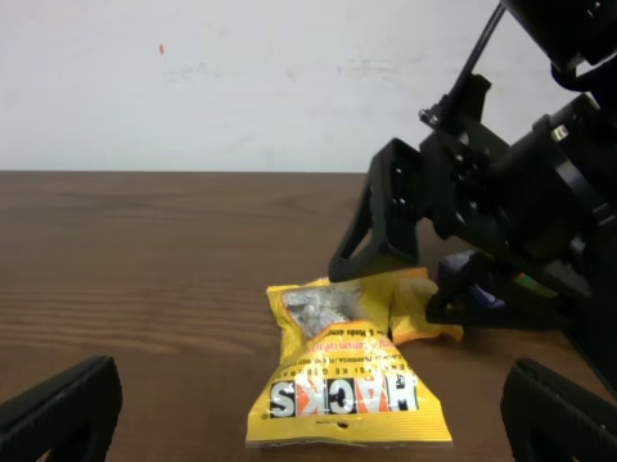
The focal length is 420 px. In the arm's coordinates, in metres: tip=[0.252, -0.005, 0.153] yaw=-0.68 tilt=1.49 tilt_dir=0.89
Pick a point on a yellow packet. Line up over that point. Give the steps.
Yellow packet: at (346, 395)
Going straight down, the gripper lands: below the image
Gap right in the image ≈ 0.025 m
Gap up in the image ≈ 0.096 m
Image right, in the arm's axes = (cos(yaw), sin(yaw)) = (cos(-0.68), sin(-0.68)) = (0.778, -0.629)
Image up, in the arm's axes = (-sin(yaw), cos(yaw)) = (0.629, 0.778)
Move = gap right × image right + gap up × image up = 0.025 × (0.778, -0.629) + 0.096 × (0.629, 0.778) = (0.080, 0.059) m
Goal = tip + move = (0.252, -0.005) + (0.080, 0.059) = (0.332, 0.054) m
Length of the move = √(0.080² + 0.059²) = 0.099 m
Lined up to begin with (within 0.02 m)? 0.099 ≥ 0.02, so no
